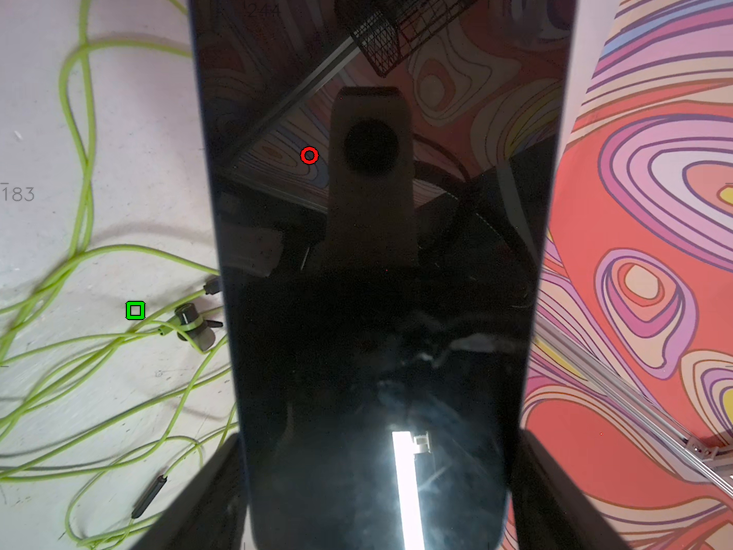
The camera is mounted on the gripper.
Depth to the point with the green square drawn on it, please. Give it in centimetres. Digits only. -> 17.1
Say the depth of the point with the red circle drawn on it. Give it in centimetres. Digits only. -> 6.6
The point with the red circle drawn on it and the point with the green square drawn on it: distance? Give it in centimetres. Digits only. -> 15.0
